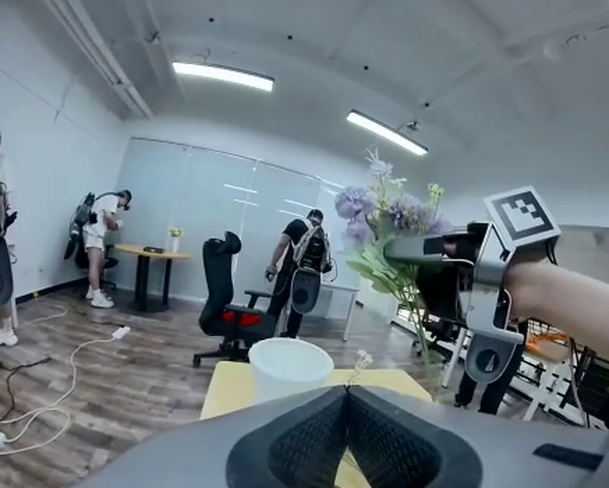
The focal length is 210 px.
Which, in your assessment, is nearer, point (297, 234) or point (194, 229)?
point (297, 234)

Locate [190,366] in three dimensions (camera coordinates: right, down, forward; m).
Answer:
(-1.098, 1.061, 1.672)

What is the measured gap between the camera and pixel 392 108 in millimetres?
3262

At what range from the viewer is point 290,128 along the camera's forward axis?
12.860ft

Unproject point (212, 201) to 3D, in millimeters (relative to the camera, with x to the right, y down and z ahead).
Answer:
(-1562, -742, 3596)

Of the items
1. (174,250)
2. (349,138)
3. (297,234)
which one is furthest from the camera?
(349,138)

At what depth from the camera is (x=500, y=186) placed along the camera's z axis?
8.573ft

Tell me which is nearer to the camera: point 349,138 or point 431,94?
point 431,94

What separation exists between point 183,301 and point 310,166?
326.8 cm

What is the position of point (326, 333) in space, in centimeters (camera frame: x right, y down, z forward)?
(31.7, 138.7, 305.0)

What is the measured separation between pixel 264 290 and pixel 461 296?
3811 mm

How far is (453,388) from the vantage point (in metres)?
1.783

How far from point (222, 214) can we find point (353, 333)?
9.858ft

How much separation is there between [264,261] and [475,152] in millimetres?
4459

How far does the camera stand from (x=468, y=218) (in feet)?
10.335

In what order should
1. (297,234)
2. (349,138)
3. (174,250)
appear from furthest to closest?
(349,138) → (174,250) → (297,234)

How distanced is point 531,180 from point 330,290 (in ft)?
13.033

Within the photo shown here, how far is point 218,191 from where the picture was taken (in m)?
3.623

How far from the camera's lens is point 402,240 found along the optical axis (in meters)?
0.234

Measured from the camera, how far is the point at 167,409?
43.42 inches

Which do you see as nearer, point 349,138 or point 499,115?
point 499,115

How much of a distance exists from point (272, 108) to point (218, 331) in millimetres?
3957

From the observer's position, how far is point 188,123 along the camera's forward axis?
11.551ft
